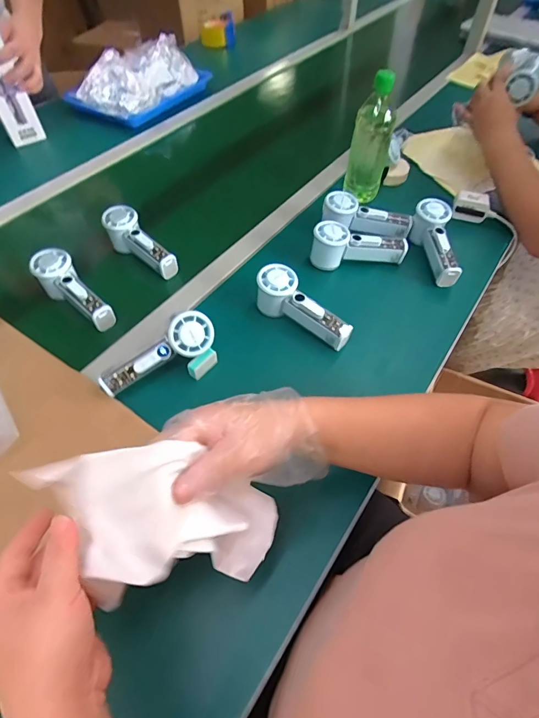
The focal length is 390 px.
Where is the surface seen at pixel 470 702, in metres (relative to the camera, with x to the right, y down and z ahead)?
(0.095, 0.162, 0.182)

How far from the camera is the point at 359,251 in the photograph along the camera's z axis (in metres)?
0.621

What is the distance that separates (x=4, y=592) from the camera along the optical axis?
26.0 cm

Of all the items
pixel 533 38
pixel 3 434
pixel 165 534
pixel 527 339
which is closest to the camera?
pixel 165 534

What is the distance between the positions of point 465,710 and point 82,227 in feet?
4.050

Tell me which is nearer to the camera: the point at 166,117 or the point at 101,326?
the point at 101,326

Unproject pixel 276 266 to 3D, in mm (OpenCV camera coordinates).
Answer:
(11, -131, 546)

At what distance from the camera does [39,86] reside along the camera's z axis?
827 millimetres

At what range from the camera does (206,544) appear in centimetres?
28.4

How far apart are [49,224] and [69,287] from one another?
65.8 centimetres

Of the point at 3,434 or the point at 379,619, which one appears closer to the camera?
the point at 379,619

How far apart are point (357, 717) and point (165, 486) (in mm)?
176

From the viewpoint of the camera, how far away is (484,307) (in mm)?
845

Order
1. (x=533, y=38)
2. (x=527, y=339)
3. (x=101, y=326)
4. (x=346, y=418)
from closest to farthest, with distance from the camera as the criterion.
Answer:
(x=346, y=418) → (x=101, y=326) → (x=527, y=339) → (x=533, y=38)

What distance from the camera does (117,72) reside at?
3.052 ft

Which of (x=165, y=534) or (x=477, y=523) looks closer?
(x=477, y=523)

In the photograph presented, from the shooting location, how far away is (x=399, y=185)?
0.791 meters

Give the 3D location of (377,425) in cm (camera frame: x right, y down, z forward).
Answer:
(9.9, 6.1, 35.3)

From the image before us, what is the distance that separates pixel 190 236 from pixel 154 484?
1.165 m

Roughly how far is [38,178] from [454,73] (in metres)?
1.196

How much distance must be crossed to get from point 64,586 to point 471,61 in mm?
1570

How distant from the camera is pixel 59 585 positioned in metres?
0.257

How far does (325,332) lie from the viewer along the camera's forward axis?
0.526 metres
